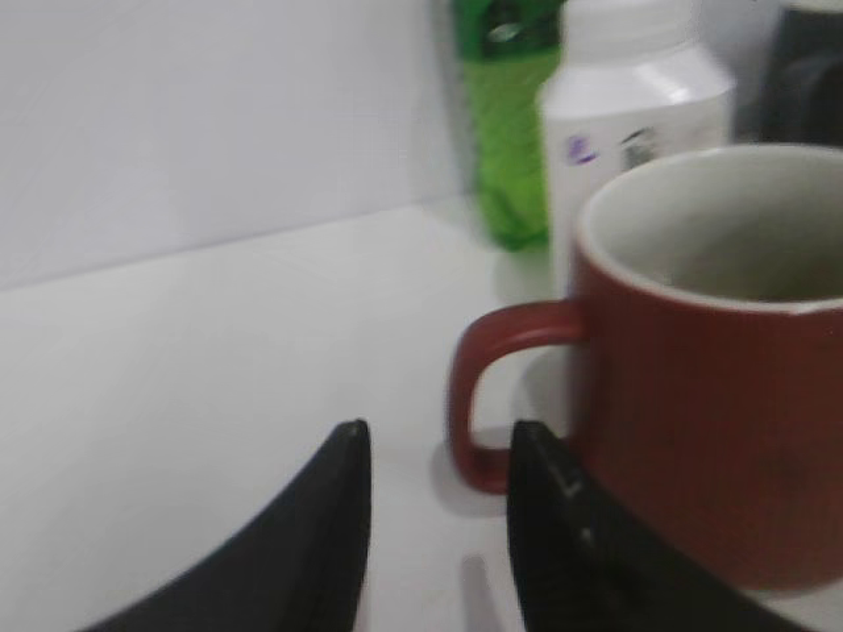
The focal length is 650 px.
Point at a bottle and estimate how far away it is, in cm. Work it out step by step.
Location: (636, 95)
Edges: (544, 150), (729, 136)
Span in the image = √((729 − 544)² + (150 − 136)²) = 186 px
Physical span ≈ 5.8 cm
Depth = focal length × physical span ÷ span in the image = 650 × 5.8 ÷ 186 = 20.3 cm
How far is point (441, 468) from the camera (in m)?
0.200
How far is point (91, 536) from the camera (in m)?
0.202
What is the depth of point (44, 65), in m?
0.320
